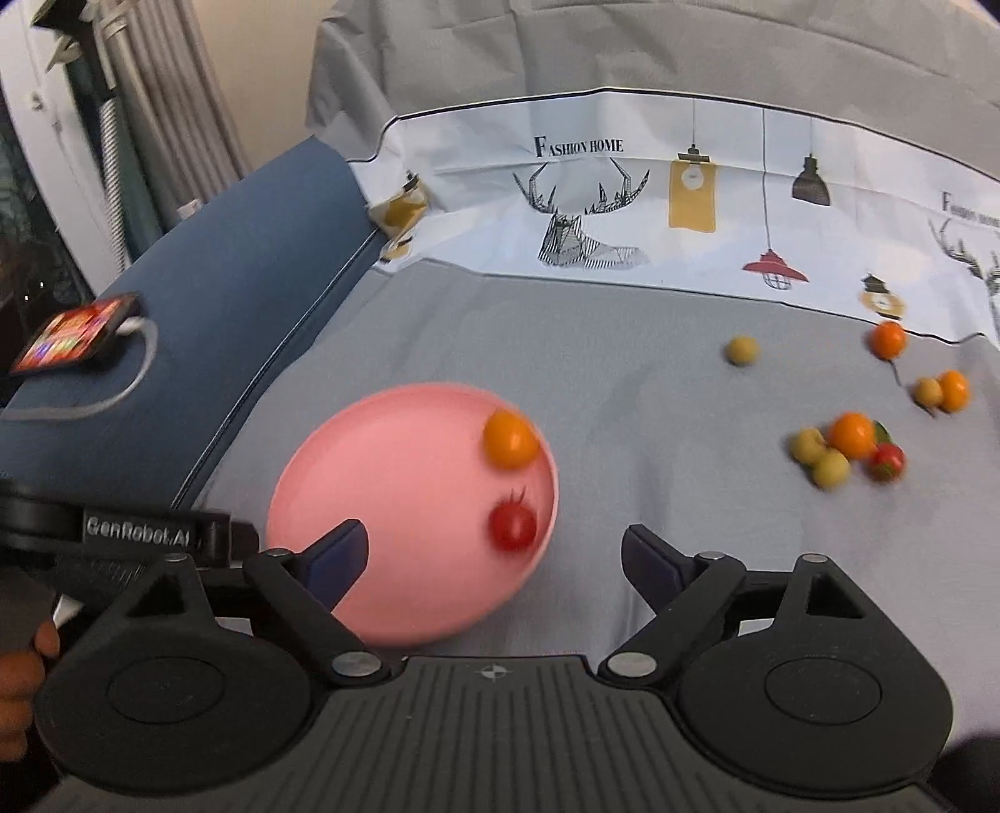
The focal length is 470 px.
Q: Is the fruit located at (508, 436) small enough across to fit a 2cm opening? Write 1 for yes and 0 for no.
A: 0
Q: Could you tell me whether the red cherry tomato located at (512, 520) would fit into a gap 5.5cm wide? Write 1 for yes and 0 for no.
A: 1
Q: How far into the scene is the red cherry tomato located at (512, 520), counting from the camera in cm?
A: 28.0
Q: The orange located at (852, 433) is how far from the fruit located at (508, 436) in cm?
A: 25.7
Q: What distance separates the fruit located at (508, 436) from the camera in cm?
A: 31.6
